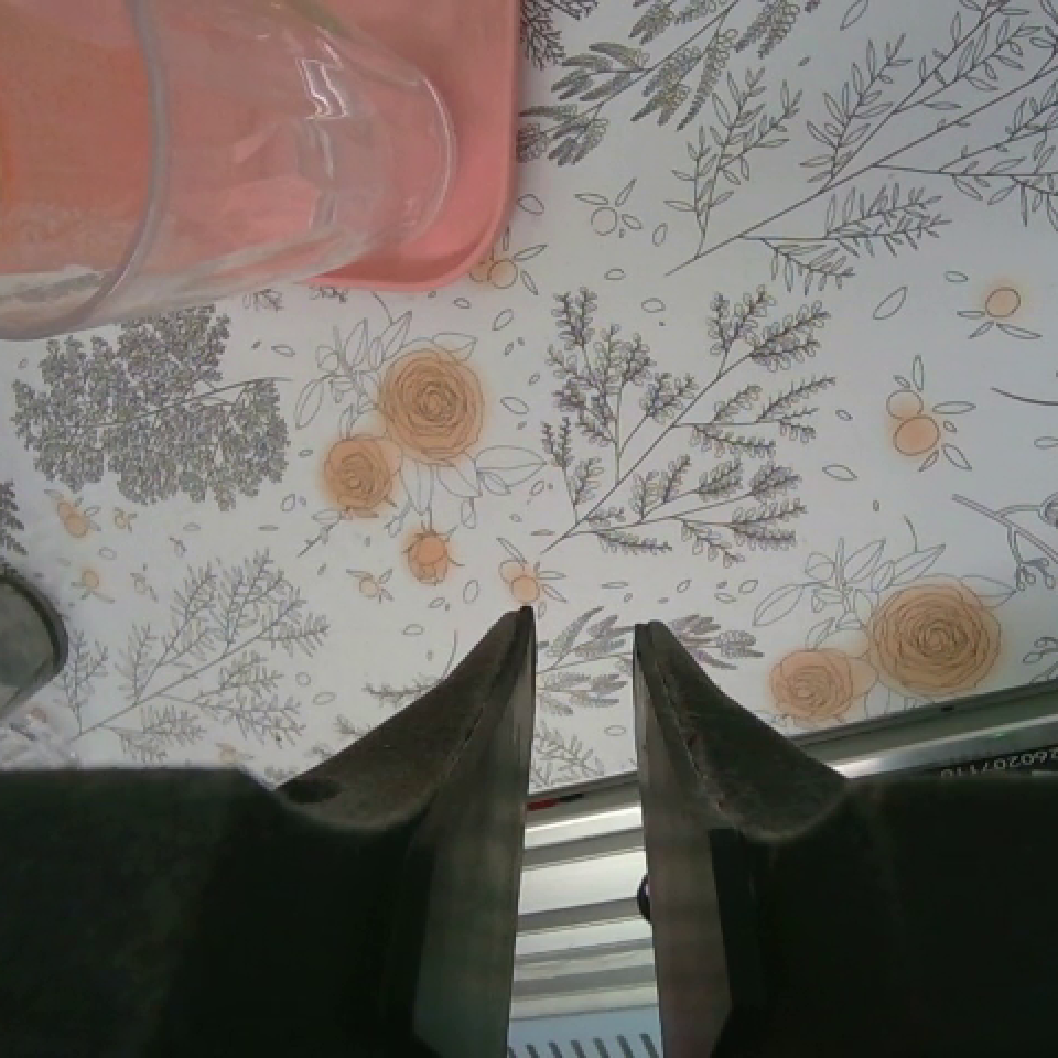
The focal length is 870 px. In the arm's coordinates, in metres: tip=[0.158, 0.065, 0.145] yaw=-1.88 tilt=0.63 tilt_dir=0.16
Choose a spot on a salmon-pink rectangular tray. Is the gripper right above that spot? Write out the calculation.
Salmon-pink rectangular tray: pixel (463, 42)
Where the gripper would land: (724, 460)
Gap right in the image ≈ -0.082 m
Gap up in the image ≈ 0.121 m
Image right, in the arm's axes = (cos(yaw), sin(yaw)) = (cos(-1.88), sin(-1.88)) = (-0.304, -0.953)
Image up, in the arm's axes = (-sin(yaw), cos(yaw)) = (0.953, -0.304)
Move = gap right × image right + gap up × image up = -0.082 × (-0.304, -0.953) + 0.121 × (0.953, -0.304) = (0.140, 0.041) m
Goal = tip + move = (0.158, 0.065) + (0.140, 0.041) = (0.298, 0.106) m
Length of the move = √(0.140² + 0.041²) = 0.146 m
Lined up (within 0.02 m)? 0.146 ≥ 0.02, so no
